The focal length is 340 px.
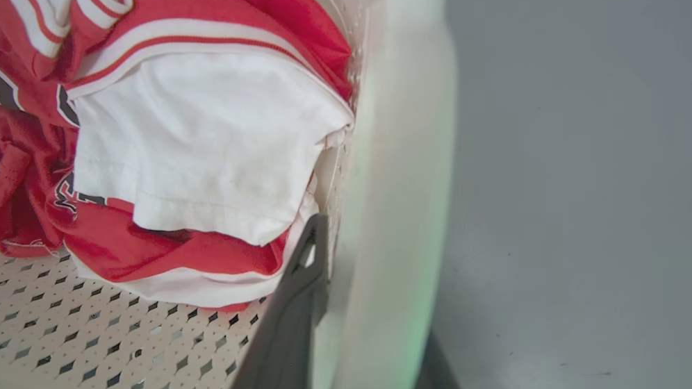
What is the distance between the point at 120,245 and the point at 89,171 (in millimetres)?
40

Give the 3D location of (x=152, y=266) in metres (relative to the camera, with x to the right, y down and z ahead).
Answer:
(-0.100, 0.037, 0.172)

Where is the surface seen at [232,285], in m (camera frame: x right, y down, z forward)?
(-0.061, 0.049, 0.180)

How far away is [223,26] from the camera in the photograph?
0.146 metres

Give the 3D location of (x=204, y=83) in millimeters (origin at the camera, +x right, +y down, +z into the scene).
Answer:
(-64, -50, 153)

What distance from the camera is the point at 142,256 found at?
0.175 metres

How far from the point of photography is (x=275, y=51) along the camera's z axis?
0.486ft

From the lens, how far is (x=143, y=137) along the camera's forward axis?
0.160 meters

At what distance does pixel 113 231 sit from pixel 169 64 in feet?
0.302

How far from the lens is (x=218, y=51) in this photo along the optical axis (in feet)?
0.484

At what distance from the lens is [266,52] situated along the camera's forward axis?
5.80 inches

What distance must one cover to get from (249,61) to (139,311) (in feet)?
0.503

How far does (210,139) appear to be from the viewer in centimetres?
16.1

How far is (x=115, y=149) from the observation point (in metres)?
0.166

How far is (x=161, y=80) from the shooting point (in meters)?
0.154
